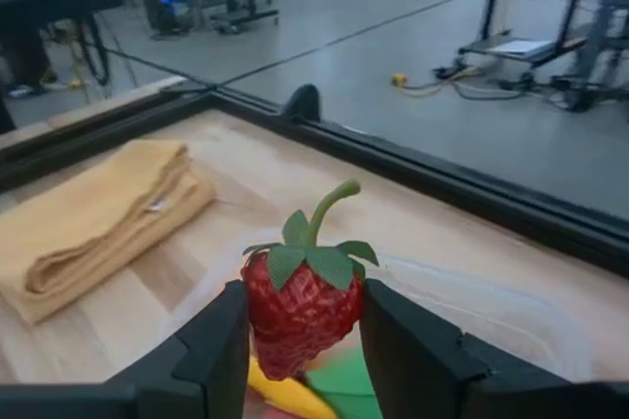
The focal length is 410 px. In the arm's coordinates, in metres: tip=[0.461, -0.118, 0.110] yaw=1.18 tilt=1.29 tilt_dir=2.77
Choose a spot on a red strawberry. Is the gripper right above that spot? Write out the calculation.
Red strawberry: at (301, 303)
Where the gripper would land: (304, 296)
Offset right in the picture: about -0.001 m
Offset up in the picture: about -0.010 m
Picture right, in the arm's axes = (cos(yaw), sin(yaw)) = (cos(1.18), sin(1.18)) = (0.381, 0.925)
Picture up, in the arm's axes = (-sin(yaw), cos(yaw)) = (-0.925, 0.381)
Move = offset right * picture right + offset up * picture up = -0.001 * (0.381, 0.925) + (-0.010) * (-0.925, 0.381) = (0.009, -0.005) m
Target = tip + move = (0.461, -0.118) + (0.009, -0.005) = (0.470, -0.123) m
Distance to move = sqrt(0.009^2 + (-0.005)^2) = 0.010 m
Lined up (within 0.02 m)? 0.010 < 0.02, so yes
